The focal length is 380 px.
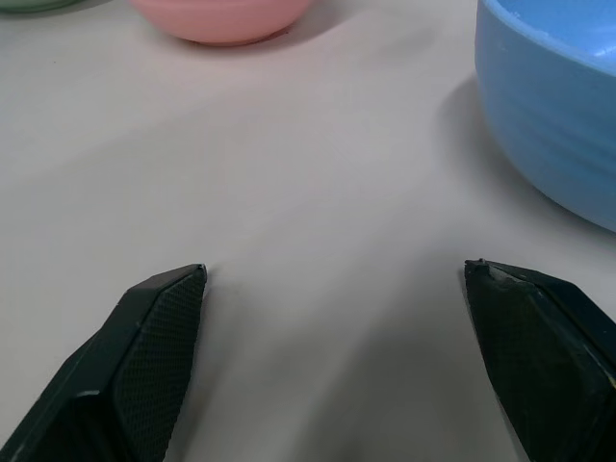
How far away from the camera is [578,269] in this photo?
10.5 cm

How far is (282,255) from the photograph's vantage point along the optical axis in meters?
0.114

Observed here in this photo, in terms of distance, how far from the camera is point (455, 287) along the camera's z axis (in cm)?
10.5

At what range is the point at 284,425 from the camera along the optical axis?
0.085 m

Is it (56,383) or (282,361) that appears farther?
(282,361)

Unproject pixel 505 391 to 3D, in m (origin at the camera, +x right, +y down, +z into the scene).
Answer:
(0.041, 0.033, 0.077)

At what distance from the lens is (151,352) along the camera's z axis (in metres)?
0.068

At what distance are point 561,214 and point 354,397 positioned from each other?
0.087 metres

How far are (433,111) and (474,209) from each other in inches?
2.30

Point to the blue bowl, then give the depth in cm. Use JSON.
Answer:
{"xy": [554, 105], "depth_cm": 8.9}

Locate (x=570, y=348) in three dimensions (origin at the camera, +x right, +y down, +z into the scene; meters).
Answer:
(0.043, 0.019, 0.060)

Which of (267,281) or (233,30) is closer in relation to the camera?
(267,281)

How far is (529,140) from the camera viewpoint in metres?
0.104

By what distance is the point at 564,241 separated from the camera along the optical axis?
0.365ft

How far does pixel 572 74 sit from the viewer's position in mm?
81

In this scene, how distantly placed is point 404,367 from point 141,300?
0.202ft

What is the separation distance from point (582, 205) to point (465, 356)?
5.6cm

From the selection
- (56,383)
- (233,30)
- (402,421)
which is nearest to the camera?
(56,383)
